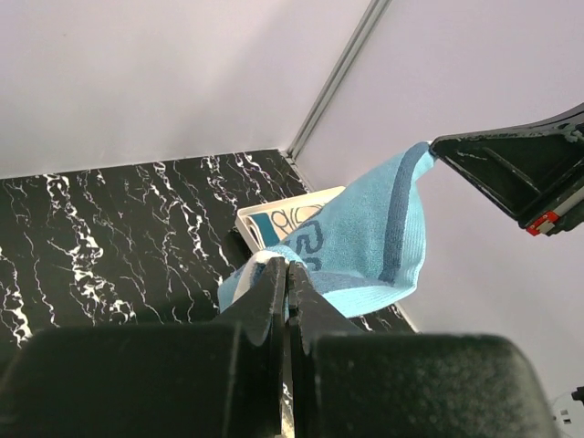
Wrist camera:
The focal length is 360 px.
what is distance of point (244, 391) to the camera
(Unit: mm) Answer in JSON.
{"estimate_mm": 45}
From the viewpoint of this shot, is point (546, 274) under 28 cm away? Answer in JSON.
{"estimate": false}
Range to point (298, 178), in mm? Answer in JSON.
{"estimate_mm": 1040}
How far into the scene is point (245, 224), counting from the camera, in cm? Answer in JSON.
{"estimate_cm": 78}
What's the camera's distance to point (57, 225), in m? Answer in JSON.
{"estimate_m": 0.64}
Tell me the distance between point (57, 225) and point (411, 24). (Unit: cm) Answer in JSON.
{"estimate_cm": 83}
